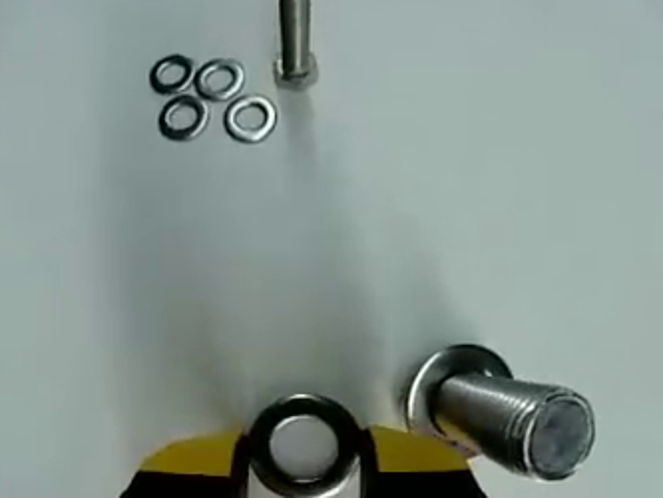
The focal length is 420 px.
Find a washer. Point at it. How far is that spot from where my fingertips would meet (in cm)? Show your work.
Where the fingertips would meet: at (327, 418), depth ≈ 12.8 cm
Washer: at (243, 134), depth ≈ 13.9 cm
Forward = object depth - fingertip depth = 13.9 - 12.8 = 1.1 cm
Right of the fingertips ≈ -2.8 cm
Down from the fingertips ≈ -9.4 cm
Straight-line distance = √(forward² + right² + down²) = √(1.1² + (-2.8)² + (-9.4)²) = 9.9 cm
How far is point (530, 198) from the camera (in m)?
0.131
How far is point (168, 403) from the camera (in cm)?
11.9
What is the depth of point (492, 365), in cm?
11.2
